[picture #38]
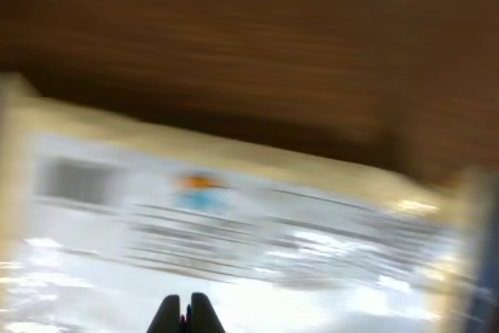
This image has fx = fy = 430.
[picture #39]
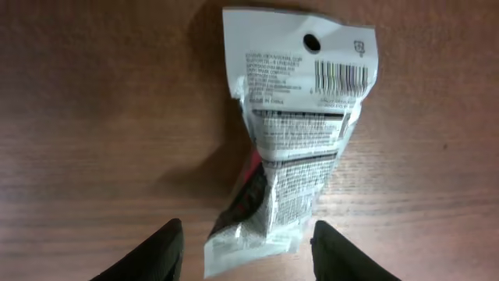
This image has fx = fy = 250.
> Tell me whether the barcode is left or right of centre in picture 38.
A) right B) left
B) left
